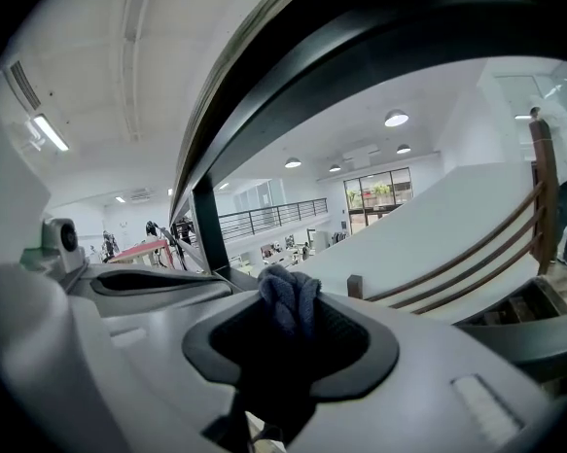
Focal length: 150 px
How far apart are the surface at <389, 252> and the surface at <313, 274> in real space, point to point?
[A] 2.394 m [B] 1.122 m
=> B
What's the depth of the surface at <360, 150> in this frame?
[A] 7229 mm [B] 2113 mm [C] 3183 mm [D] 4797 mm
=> D
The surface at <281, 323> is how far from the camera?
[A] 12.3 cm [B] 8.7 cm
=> B
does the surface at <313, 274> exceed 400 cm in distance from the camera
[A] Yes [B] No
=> B
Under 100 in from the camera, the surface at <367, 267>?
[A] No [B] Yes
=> B
